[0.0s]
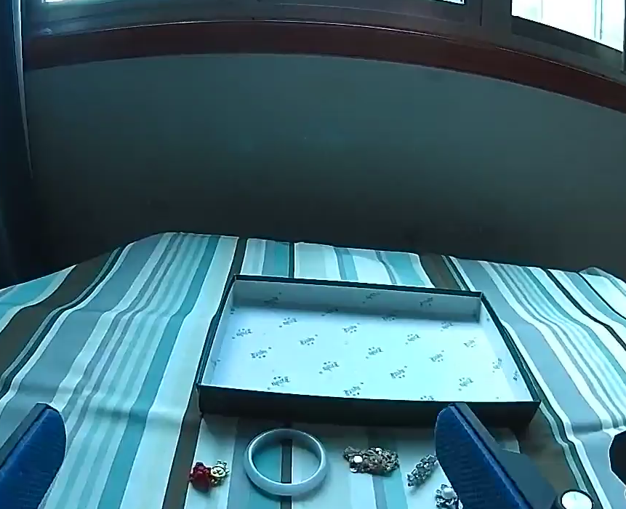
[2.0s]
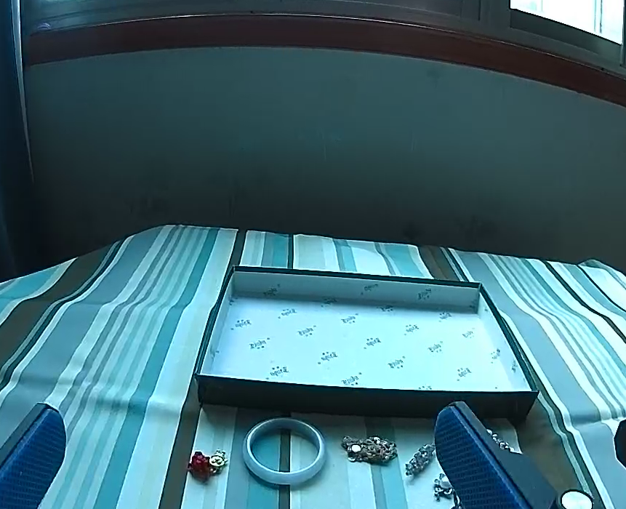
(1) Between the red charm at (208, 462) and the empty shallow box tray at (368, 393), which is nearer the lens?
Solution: The red charm, by the look of it.
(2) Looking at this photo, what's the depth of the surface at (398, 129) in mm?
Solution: About 942 mm.
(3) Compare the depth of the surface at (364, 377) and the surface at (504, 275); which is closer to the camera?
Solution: The surface at (364, 377), it seems.
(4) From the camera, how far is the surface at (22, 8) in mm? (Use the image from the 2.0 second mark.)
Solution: I'd estimate 825 mm.
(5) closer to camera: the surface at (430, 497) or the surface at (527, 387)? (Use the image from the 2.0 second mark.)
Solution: The surface at (430, 497) is in front.
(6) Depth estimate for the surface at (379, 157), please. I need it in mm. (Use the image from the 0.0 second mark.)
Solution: That's 961 mm.
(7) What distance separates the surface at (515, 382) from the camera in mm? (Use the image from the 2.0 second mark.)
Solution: The depth is 437 mm.
